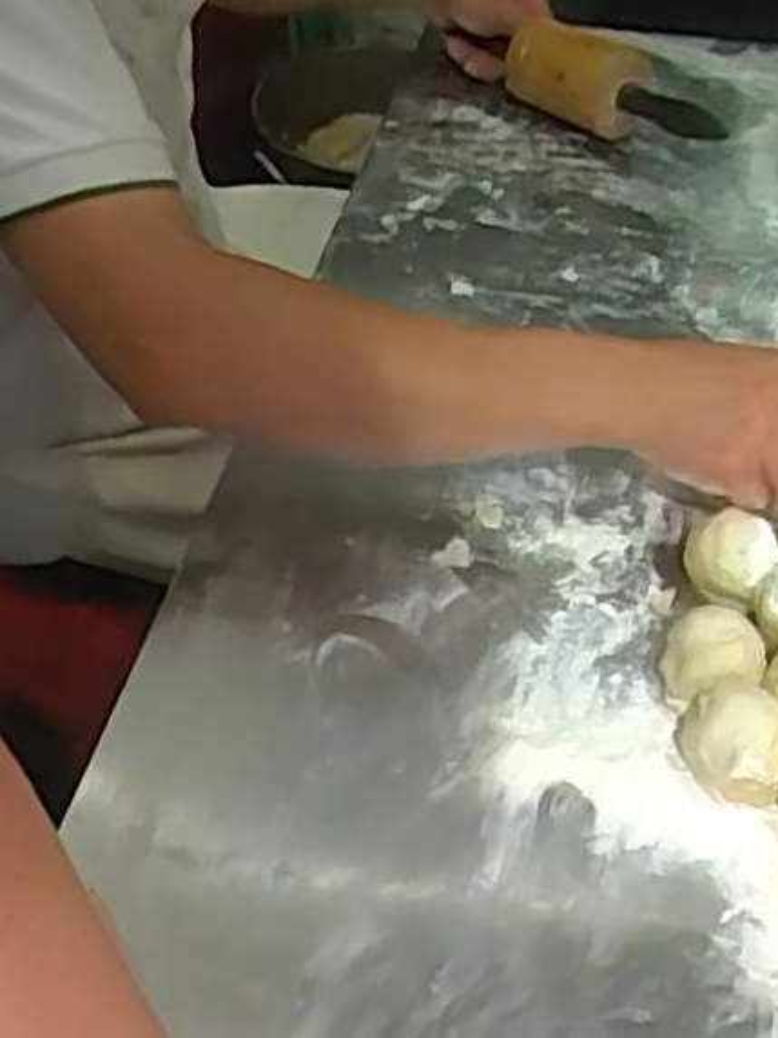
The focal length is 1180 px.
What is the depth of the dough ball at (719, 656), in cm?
60.6
